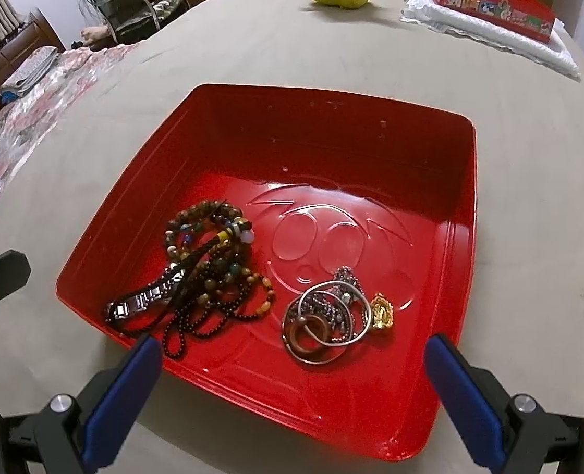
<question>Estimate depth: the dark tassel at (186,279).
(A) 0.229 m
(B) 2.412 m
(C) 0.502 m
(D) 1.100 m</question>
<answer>(A) 0.229 m</answer>
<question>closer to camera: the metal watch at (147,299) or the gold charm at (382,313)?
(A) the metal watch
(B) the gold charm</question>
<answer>(B) the gold charm</answer>
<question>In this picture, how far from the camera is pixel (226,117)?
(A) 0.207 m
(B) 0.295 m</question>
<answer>(B) 0.295 m</answer>
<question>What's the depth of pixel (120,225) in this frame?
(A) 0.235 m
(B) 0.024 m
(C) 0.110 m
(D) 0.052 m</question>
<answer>(A) 0.235 m</answer>
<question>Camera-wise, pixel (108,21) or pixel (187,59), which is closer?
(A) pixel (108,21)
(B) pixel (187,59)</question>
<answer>(B) pixel (187,59)</answer>
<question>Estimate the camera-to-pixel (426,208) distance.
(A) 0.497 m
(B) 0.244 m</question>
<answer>(B) 0.244 m</answer>
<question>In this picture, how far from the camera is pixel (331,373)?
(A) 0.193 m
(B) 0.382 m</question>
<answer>(A) 0.193 m</answer>
